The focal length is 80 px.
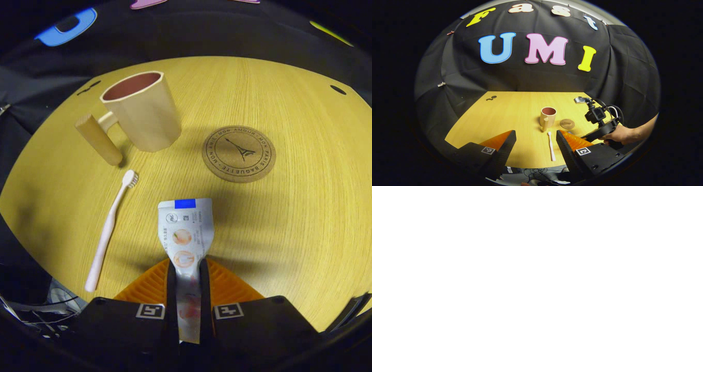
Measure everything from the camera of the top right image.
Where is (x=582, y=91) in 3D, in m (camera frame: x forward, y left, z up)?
(0.854, -0.517, 0.048)

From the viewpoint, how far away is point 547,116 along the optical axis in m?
0.364

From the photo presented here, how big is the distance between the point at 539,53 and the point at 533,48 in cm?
7.1

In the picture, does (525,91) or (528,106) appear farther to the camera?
(525,91)

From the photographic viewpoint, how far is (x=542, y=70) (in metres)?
0.689

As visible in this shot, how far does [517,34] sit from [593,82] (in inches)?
36.93

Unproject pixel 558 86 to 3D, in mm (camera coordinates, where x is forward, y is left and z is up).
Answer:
(793, -211, 105)

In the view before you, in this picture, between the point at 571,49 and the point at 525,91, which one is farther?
the point at 525,91

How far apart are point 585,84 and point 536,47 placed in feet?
2.193

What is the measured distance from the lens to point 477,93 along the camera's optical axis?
0.711 m

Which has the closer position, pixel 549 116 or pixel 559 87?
pixel 549 116

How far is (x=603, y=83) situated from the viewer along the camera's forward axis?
766mm

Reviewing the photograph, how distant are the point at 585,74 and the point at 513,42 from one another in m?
0.750

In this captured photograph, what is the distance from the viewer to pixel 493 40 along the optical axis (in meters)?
0.454

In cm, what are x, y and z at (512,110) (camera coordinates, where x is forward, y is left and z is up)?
(52.3, 16.3, -11.4)

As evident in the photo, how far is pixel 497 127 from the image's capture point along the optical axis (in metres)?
0.369

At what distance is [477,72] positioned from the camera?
23.84 inches

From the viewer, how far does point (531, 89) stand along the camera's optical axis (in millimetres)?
805

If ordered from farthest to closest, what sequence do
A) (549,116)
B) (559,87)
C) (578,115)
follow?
1. (559,87)
2. (578,115)
3. (549,116)

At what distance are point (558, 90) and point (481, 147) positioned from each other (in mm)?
819

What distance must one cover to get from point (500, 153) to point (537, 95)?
27.09 inches

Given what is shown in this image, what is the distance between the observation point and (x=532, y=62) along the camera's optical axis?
2.088ft

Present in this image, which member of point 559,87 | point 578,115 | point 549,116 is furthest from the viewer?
point 559,87
